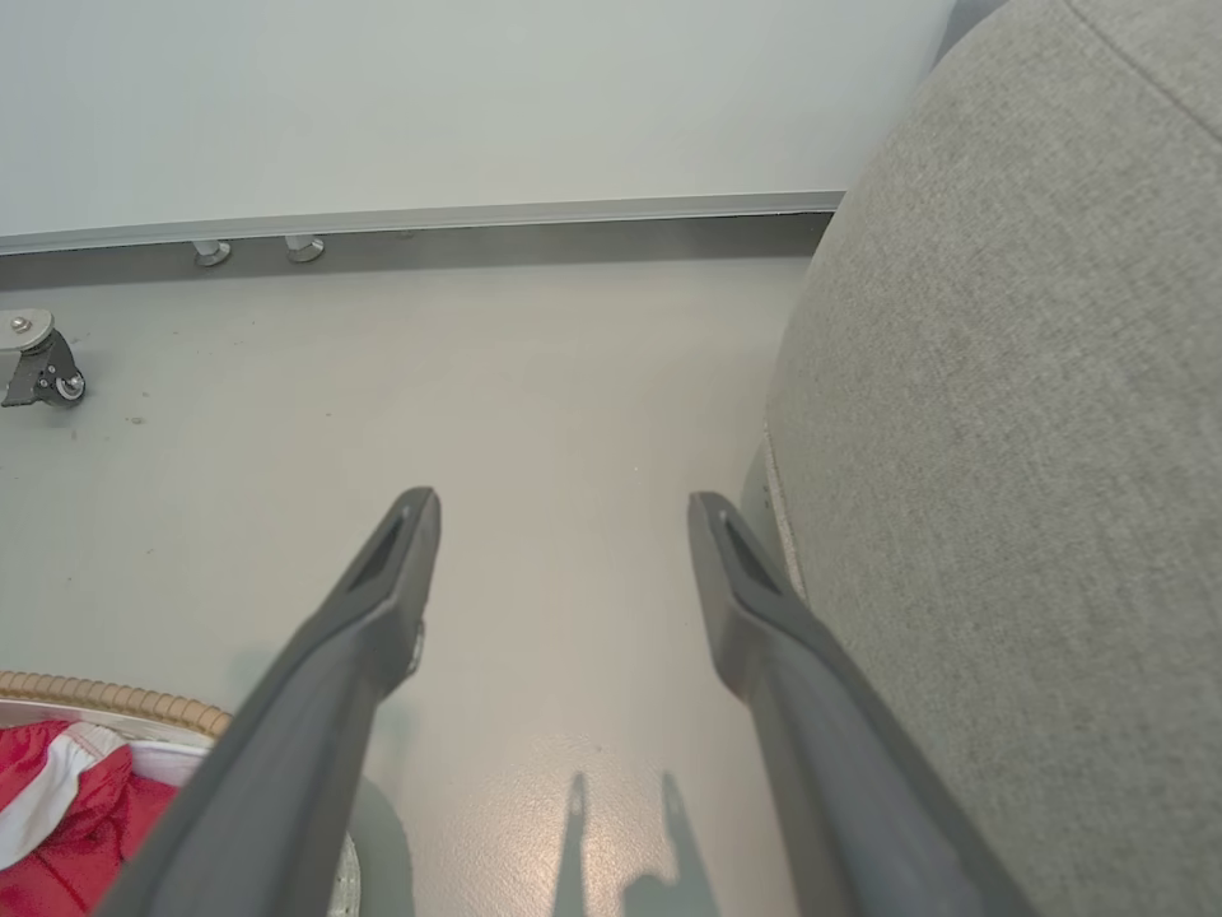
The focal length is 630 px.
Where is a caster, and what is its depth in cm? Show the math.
Location: (50, 380)
Endpoints: (44, 401), (45, 335)
Apparent size = √((45 − 44)² + (401 − 335)²) = 66 px
Actual size ≈ 5.6 cm
Distance from the camera = focal length × actual size ÷ apparent size = 630 × 5.6 ÷ 66 = 53.5 cm
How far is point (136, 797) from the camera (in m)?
0.279
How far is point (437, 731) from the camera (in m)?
0.379
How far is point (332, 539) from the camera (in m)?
0.460
